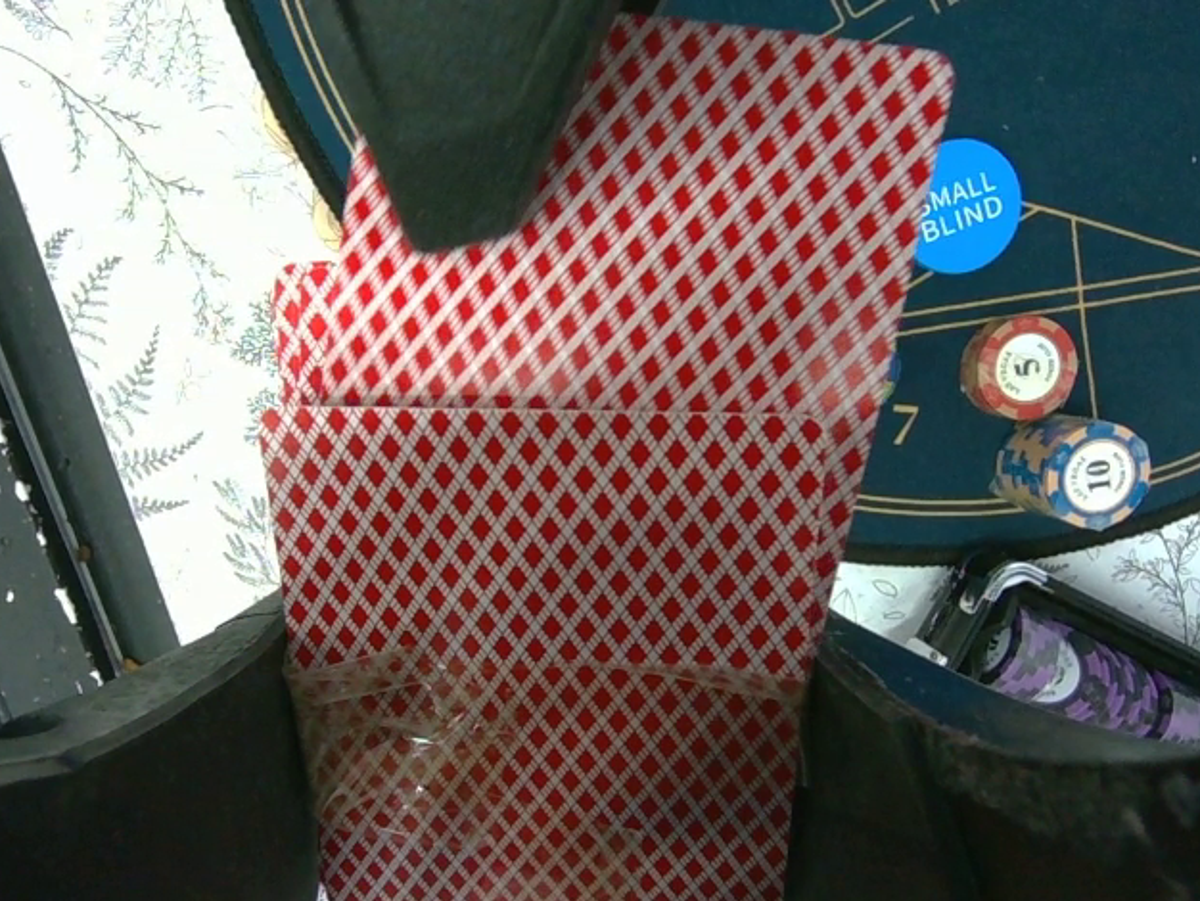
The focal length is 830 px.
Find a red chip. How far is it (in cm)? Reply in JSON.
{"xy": [1020, 359], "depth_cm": 31.9}
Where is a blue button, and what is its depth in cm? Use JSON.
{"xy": [976, 196], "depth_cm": 31.6}
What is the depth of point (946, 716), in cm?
7.6
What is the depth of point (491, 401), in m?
0.093
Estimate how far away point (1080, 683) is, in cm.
32.0
